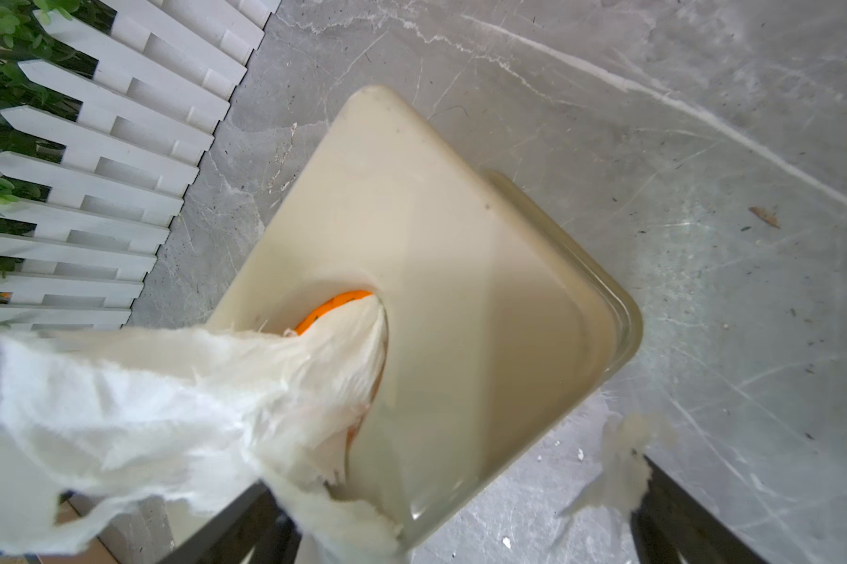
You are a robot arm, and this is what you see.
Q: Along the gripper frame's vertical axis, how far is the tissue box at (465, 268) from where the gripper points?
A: up by 0.054 metres
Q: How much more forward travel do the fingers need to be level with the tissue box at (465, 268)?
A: 0.012 metres
